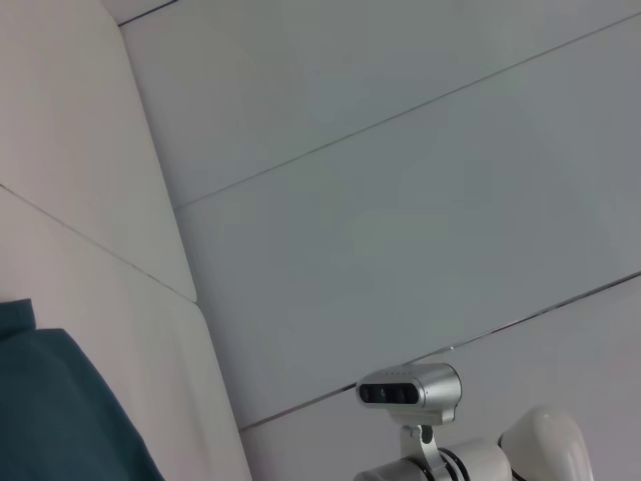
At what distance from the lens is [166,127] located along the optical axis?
1.09 meters

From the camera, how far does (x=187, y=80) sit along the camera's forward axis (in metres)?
1.11

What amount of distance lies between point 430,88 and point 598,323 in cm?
44.6

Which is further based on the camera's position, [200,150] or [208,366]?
[200,150]

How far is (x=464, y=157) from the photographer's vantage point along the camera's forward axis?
0.96 metres

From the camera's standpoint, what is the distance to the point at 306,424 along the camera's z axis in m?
0.90

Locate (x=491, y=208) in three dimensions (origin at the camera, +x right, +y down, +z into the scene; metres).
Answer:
(0.270, -0.055, 0.932)

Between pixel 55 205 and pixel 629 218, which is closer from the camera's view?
pixel 55 205

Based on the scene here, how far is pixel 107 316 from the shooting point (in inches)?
24.39

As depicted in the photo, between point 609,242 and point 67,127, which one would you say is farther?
point 609,242

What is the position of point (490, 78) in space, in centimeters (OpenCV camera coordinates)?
(28.5, -26.9, 99.3)

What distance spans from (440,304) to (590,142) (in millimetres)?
334

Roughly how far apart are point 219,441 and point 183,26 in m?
0.75

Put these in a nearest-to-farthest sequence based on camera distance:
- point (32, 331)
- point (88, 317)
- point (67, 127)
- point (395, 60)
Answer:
point (32, 331) → point (88, 317) → point (67, 127) → point (395, 60)

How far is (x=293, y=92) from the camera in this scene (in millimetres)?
1056

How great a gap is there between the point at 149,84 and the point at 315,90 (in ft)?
1.03

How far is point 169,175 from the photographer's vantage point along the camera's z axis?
1.06 meters

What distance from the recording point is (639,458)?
0.80 metres

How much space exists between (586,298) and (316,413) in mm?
419

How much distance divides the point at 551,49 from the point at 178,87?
0.64m

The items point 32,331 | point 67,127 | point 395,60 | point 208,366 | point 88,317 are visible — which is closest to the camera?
point 32,331

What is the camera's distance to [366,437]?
881mm

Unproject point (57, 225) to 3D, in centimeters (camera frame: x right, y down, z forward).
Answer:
(-24.7, -1.8, 59.1)
